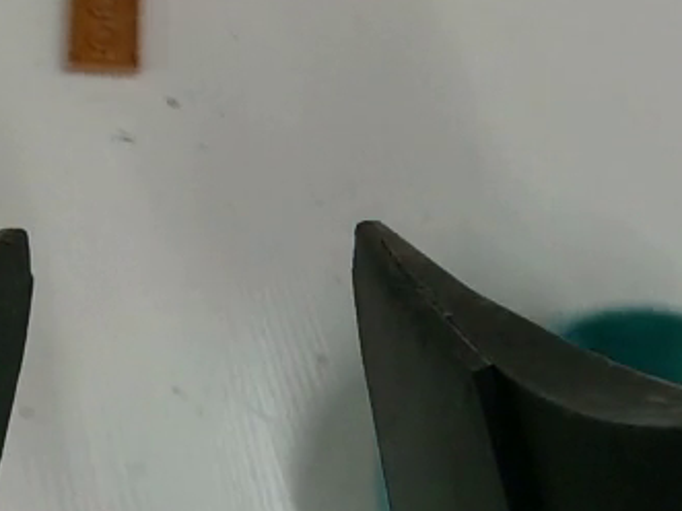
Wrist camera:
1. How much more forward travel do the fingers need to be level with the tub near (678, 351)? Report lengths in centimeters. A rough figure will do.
4 cm
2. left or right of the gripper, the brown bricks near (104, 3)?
Left
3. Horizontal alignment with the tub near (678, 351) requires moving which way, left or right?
Right
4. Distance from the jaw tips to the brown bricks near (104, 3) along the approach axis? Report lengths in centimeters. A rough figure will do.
20 cm
